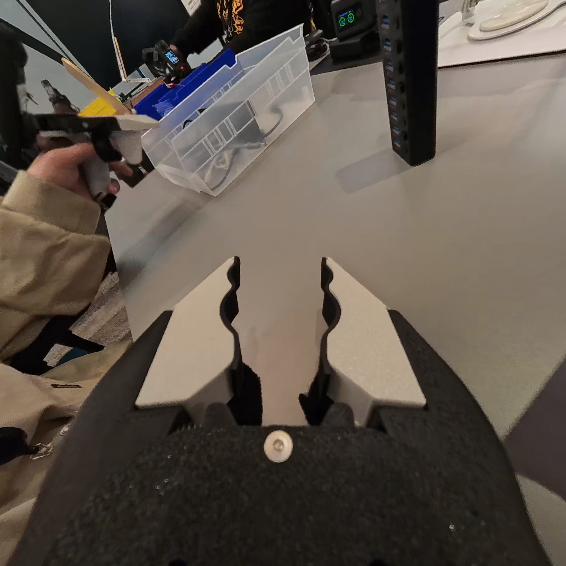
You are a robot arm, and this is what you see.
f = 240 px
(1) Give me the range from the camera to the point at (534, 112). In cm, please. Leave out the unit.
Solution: 20.9
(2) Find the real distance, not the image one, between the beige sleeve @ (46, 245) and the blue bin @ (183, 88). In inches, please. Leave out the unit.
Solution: 28.4
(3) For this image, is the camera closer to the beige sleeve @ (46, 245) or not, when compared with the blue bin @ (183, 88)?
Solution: yes
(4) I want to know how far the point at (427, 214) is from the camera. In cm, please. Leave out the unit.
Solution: 20.0
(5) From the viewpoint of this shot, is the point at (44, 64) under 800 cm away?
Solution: yes
